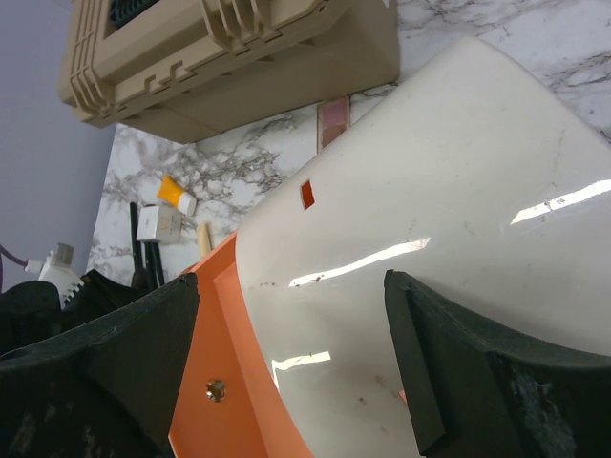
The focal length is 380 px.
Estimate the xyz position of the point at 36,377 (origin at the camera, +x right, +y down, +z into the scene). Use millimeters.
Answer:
(-44, 24, 60)

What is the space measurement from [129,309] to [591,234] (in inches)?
5.64

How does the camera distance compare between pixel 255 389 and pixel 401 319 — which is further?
pixel 255 389

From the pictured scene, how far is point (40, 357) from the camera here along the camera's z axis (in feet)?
0.226

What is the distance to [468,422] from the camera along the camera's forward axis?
0.251 ft

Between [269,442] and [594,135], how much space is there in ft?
0.879

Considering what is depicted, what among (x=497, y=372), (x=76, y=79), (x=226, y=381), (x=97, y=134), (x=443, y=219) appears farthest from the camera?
(x=97, y=134)

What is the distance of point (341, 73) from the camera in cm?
43.0

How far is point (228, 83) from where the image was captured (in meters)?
0.454

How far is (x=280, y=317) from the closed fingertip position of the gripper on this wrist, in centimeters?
4.0

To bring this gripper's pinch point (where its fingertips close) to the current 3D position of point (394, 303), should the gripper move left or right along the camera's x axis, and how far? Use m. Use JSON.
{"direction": "right", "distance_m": 0.038}

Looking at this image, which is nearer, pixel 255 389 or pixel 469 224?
pixel 469 224

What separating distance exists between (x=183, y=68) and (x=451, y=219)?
0.352 metres

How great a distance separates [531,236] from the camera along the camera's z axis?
12.7 centimetres

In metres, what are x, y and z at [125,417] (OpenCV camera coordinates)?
(-0.044, 0.045, 0.089)

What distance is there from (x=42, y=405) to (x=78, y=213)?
934mm

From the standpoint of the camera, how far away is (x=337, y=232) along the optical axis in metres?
0.174

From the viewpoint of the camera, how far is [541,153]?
0.427ft

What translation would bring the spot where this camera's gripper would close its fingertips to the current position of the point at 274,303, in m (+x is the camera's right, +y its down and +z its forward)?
(-0.011, 0.016, 0.036)

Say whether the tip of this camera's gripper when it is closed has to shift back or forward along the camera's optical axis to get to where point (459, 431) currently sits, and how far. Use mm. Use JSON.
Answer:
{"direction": "back", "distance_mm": 68}

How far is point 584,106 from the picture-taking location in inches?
13.26

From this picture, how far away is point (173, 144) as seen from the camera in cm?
70.6

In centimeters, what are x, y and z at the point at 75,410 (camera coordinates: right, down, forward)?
(-4.4, 3.4, 7.0)

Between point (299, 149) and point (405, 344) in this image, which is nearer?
point (405, 344)

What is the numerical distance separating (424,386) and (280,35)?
32.1cm

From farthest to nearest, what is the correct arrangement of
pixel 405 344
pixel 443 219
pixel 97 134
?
pixel 97 134
pixel 443 219
pixel 405 344
